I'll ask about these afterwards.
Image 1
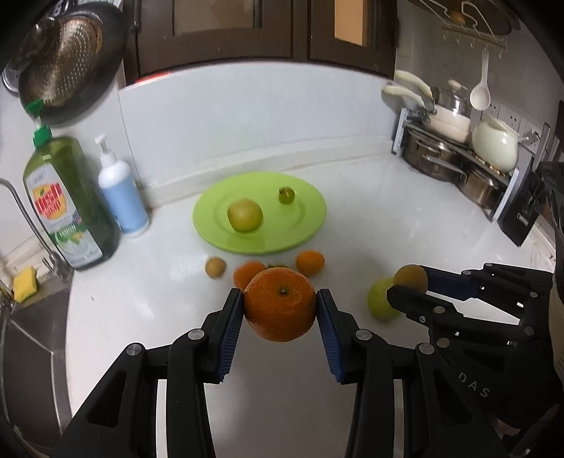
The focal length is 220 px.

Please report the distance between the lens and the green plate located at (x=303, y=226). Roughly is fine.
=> 329mm
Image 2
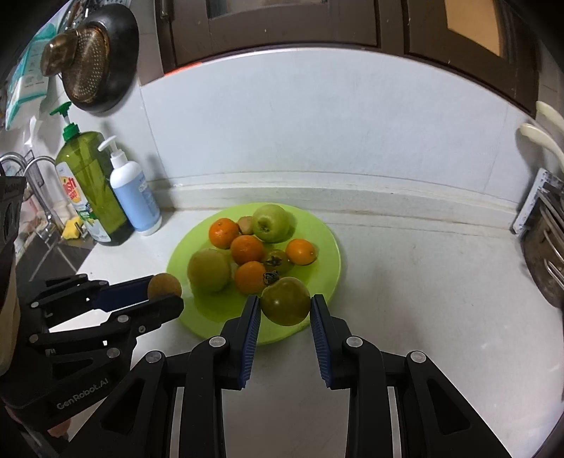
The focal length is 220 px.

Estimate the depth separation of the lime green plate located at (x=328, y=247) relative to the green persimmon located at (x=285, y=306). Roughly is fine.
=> 155mm
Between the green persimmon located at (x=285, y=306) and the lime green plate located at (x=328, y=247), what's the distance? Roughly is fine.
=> 167mm
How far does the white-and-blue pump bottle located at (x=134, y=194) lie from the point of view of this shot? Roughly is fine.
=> 284mm
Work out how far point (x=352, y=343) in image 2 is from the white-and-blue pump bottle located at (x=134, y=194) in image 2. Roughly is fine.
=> 360mm
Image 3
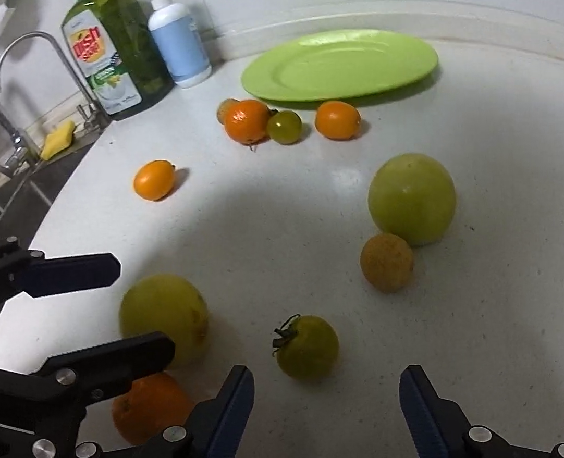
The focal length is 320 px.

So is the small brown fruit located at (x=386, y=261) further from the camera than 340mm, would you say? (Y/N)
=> N
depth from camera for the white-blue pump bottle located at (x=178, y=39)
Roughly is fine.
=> 382mm
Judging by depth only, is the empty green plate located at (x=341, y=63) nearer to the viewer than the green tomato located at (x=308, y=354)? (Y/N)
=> N
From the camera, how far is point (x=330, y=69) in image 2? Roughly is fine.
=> 205mm
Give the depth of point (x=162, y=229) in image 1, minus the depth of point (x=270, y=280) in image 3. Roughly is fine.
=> 161mm
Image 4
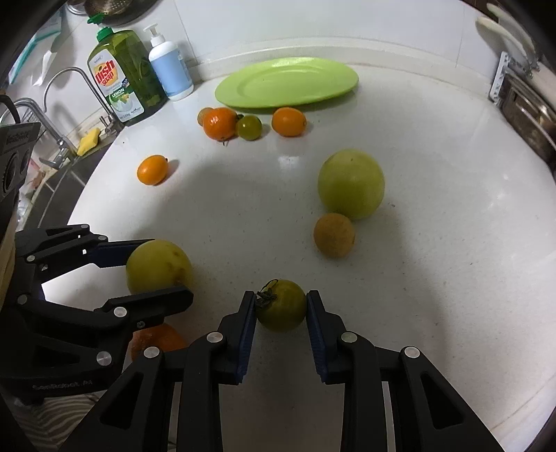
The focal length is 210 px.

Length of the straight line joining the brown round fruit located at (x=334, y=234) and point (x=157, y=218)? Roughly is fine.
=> 169mm
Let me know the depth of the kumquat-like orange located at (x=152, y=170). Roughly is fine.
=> 194mm
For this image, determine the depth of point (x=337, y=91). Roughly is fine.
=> 219mm
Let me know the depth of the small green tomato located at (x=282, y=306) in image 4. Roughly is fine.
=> 103mm
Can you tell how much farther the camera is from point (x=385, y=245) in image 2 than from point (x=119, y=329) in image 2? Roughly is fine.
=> 206mm
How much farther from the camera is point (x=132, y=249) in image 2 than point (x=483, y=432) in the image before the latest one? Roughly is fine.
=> 264mm
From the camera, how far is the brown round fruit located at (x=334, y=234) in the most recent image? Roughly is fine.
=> 130mm
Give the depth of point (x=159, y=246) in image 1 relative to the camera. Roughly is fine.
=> 316mm
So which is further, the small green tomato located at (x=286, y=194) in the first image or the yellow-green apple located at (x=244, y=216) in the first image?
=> The small green tomato
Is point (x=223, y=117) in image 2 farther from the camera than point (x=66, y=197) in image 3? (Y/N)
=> N
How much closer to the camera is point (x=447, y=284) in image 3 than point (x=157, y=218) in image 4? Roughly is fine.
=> 37mm
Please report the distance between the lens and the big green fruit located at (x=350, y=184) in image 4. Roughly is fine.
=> 128mm
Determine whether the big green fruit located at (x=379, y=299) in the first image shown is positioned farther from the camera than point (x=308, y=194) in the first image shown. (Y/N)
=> N
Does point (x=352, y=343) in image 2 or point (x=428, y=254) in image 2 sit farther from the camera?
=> Point (x=428, y=254) in image 2
